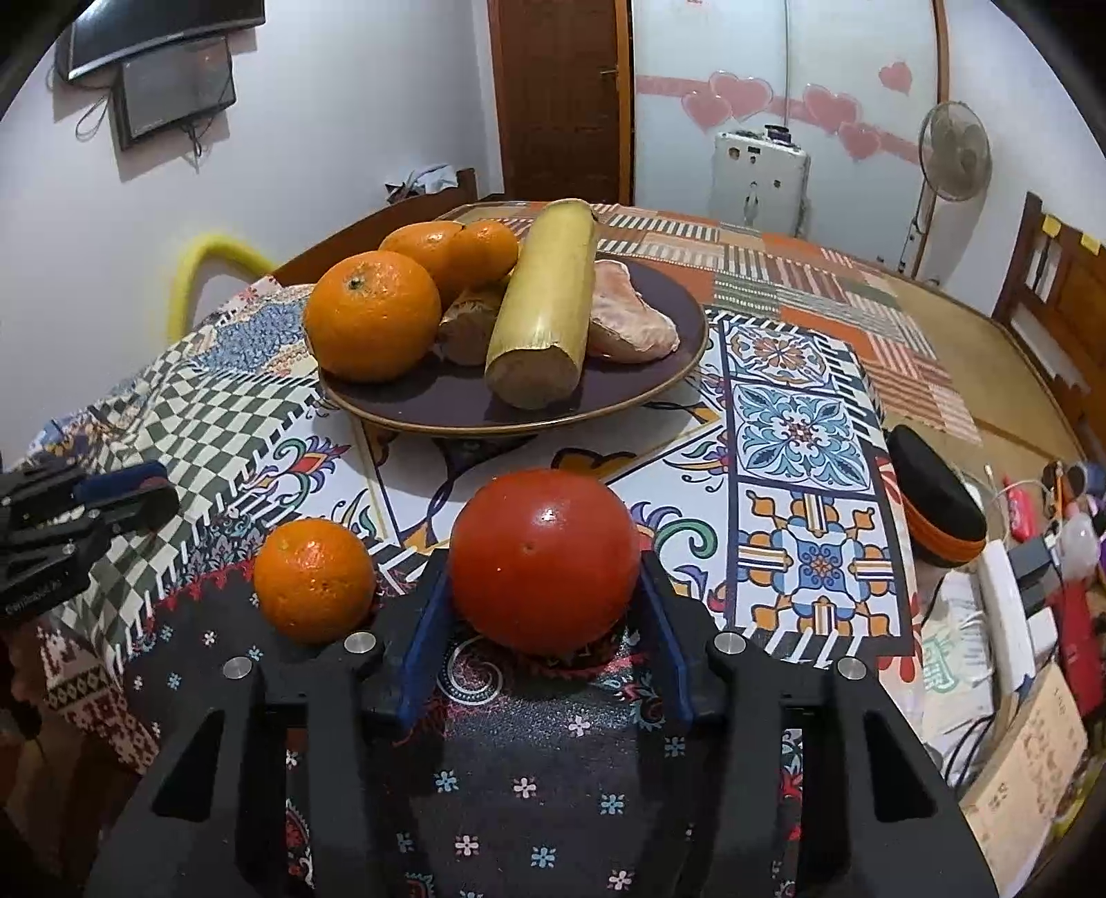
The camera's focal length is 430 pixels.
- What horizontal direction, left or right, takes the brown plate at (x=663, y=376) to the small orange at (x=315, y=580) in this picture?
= left
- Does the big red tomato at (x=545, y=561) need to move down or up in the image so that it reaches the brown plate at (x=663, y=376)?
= up
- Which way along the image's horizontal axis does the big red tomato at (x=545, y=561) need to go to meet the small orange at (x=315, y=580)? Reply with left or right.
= left
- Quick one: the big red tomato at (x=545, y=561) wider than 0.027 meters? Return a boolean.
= True
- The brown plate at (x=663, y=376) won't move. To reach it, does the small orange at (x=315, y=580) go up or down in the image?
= up
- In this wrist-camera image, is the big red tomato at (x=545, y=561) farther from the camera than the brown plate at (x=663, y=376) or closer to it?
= closer
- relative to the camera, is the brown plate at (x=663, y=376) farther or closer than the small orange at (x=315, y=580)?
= farther
